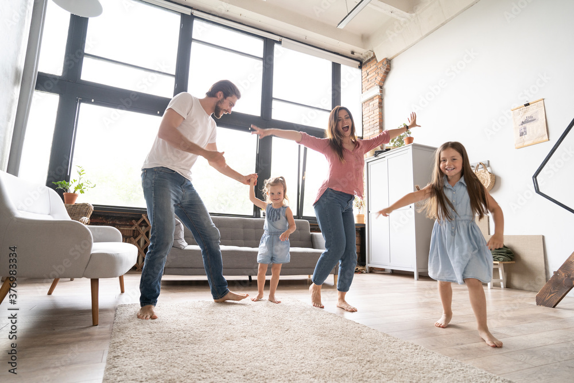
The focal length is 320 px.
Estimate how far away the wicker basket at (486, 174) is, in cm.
383.8
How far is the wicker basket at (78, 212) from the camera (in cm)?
342.8
